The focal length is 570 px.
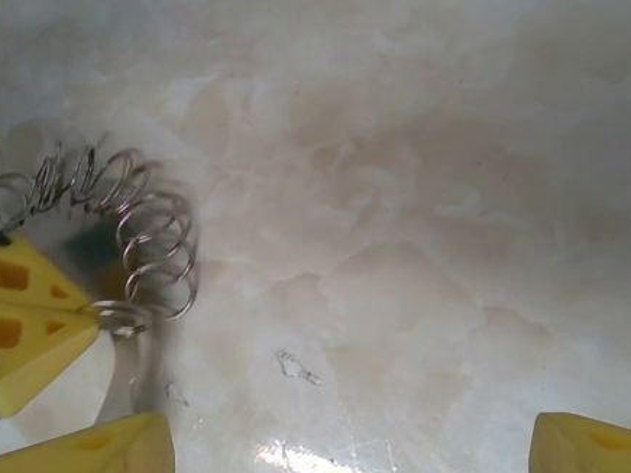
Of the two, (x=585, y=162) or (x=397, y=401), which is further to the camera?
(x=397, y=401)

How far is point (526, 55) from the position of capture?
14.8 centimetres

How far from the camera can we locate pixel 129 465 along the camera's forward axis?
0.080 meters

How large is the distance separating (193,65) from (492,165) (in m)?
0.113

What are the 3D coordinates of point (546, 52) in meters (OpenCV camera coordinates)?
(0.061, -0.048, 0.145)

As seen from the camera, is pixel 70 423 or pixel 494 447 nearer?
pixel 494 447

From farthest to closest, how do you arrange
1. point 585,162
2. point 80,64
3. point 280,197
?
point 80,64
point 280,197
point 585,162

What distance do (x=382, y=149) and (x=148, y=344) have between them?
0.376ft

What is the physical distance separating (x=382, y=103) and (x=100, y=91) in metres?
0.121

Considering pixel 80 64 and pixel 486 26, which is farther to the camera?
pixel 80 64

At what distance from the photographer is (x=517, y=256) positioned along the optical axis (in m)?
0.149

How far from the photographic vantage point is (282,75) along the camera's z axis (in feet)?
0.608

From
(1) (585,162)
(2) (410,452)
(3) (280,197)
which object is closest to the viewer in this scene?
(1) (585,162)

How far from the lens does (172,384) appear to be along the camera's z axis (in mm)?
209

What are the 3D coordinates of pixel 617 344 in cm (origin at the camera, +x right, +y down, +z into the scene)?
(7.5, 2.7, 13.7)

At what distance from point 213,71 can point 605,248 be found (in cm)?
13.8

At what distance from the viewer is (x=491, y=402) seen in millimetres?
153

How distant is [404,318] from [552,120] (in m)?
0.068

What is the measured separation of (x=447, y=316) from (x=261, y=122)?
0.087m

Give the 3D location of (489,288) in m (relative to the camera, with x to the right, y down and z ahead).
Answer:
(0.048, 0.014, 0.153)

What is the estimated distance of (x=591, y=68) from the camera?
0.140m

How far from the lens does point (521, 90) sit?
148 mm

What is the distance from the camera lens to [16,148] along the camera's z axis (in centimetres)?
25.3
